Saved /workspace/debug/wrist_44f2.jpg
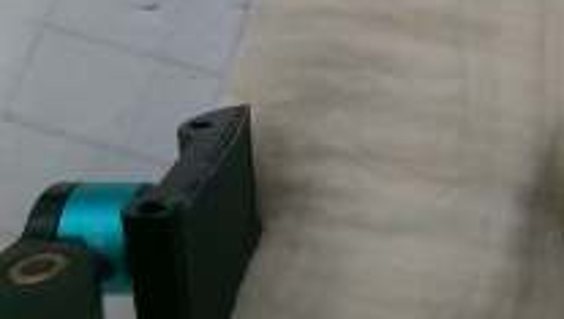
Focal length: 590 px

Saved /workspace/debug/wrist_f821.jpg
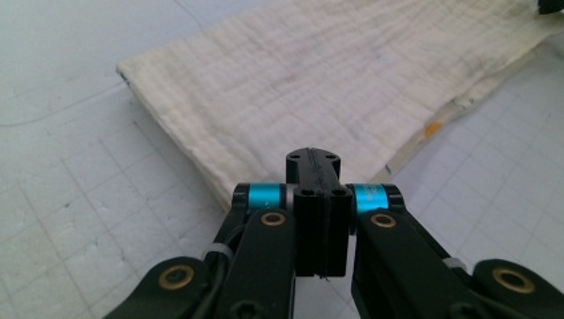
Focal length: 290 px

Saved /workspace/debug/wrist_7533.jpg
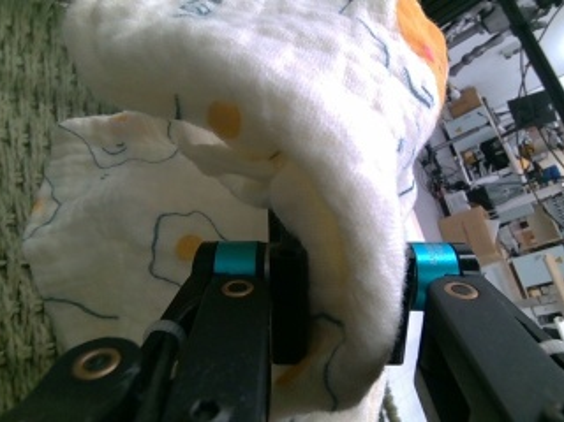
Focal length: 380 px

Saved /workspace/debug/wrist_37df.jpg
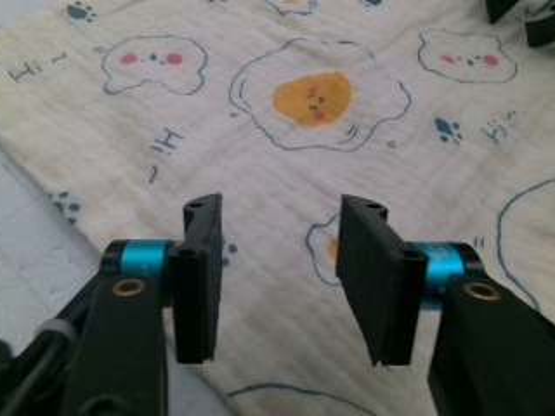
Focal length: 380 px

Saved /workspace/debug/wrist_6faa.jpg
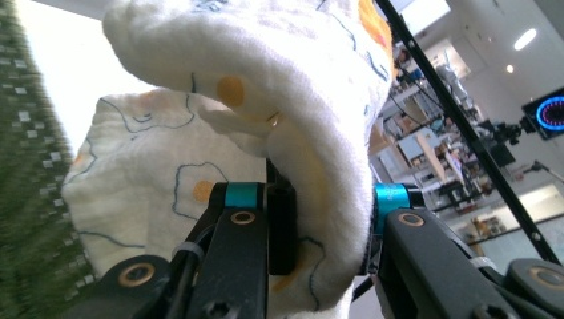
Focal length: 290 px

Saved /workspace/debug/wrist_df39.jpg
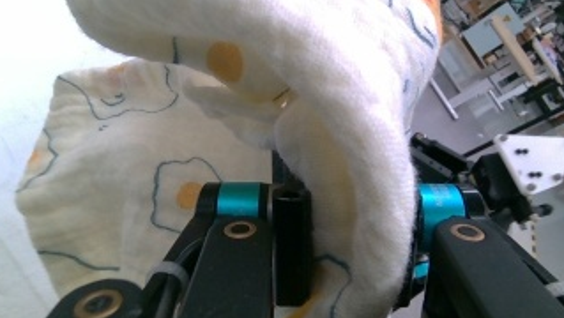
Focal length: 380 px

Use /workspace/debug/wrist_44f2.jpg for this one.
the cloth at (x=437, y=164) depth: 92 mm
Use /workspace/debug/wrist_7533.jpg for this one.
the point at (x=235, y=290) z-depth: 76 mm
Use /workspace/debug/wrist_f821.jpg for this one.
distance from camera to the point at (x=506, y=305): 50 mm
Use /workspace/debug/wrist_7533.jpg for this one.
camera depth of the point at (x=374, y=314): 76 mm
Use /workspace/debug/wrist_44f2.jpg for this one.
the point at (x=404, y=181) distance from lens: 91 mm
